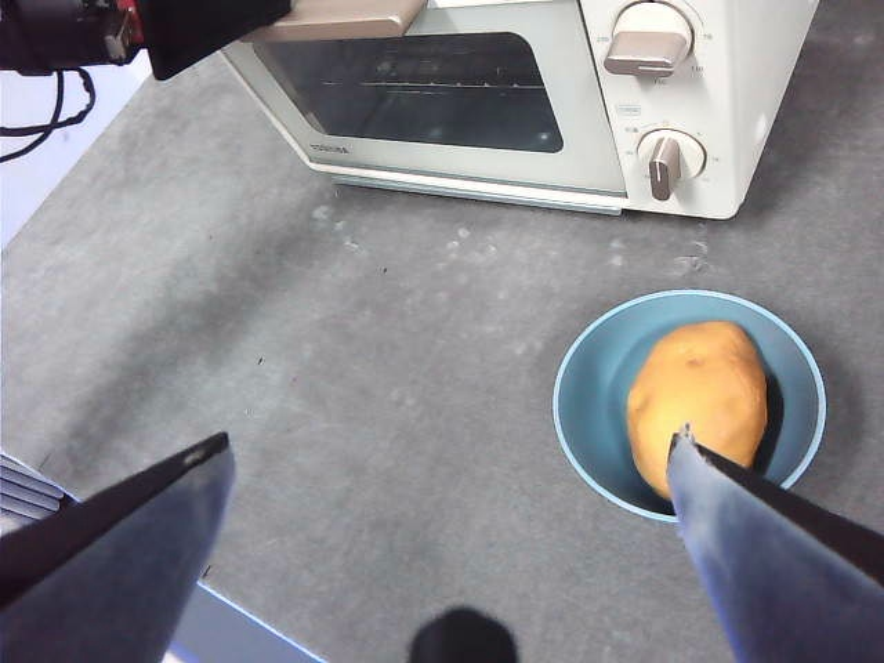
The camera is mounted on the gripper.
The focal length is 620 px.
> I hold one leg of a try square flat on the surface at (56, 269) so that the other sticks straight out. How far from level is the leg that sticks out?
about 90 deg
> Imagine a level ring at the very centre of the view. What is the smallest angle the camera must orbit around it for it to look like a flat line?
about 51 deg
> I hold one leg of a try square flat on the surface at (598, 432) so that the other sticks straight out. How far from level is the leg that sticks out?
about 28 deg
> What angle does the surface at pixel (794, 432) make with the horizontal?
about 69 deg
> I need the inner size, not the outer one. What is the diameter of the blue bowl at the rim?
about 112 mm
